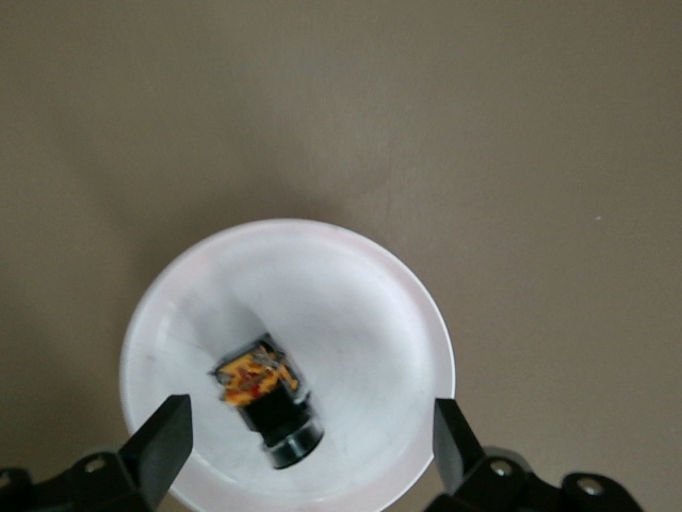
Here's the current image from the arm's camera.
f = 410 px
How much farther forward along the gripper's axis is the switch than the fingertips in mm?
The approach depth from the fingertips to the switch is about 51 mm.
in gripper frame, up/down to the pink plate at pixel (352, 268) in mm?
From the hand camera's perspective, the pink plate is offset from the gripper centerline by 46 mm up.
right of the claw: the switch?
No
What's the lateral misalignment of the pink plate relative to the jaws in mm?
The sideways correction needed to align the end effector with the pink plate is 16 mm to the right.
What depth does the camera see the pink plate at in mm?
The depth of the pink plate is 229 mm.
